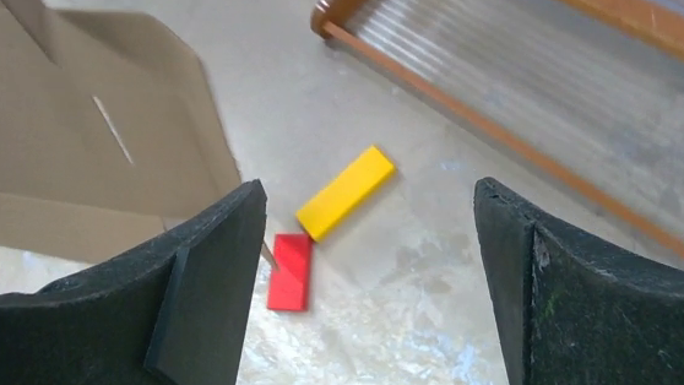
Input: How long do you think the red block near 289,283 is? (in inches)
Output: Maybe 2.3 inches.
Input: How long is the yellow block near 372,168 in reality? (in inches)
Output: 3.4 inches end to end.
Input: Would you mind estimating how wide the yellow block near 372,168 is? (in inches)
Output: Around 1.1 inches, I'd say.
Input: Would the red block near 289,283 go between two walls 2 inches apart? Yes or no?
Output: yes
Input: For the log: distance between the red block near 289,283 and the yellow block near 372,168? (in inches)
Output: Best guess: 4.4 inches.
Input: Estimate the distance between the camera and the yellow block near 372,168. (in inches)
Output: The yellow block near 372,168 sits about 15.6 inches away.
